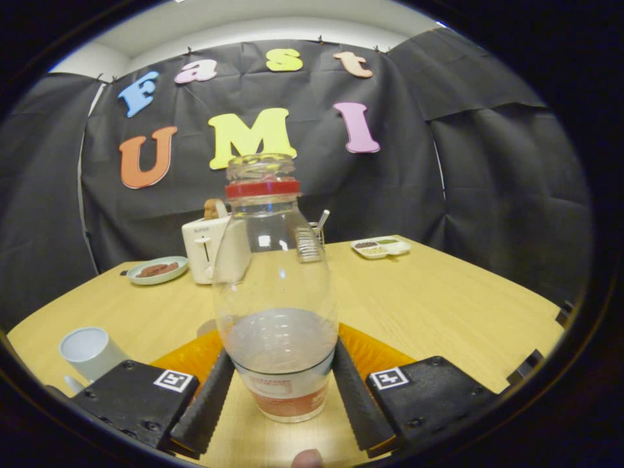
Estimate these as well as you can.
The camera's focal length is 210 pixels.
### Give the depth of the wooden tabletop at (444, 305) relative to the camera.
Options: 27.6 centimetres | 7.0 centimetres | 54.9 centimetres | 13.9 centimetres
27.6 centimetres

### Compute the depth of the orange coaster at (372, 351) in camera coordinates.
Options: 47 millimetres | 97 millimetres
97 millimetres

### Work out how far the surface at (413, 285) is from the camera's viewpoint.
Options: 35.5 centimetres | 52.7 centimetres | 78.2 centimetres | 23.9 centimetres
35.5 centimetres

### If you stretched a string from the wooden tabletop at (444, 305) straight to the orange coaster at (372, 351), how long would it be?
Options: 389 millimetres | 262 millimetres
262 millimetres

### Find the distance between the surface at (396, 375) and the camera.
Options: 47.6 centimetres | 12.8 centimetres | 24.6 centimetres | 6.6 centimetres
6.6 centimetres

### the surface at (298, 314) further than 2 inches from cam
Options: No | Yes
Yes

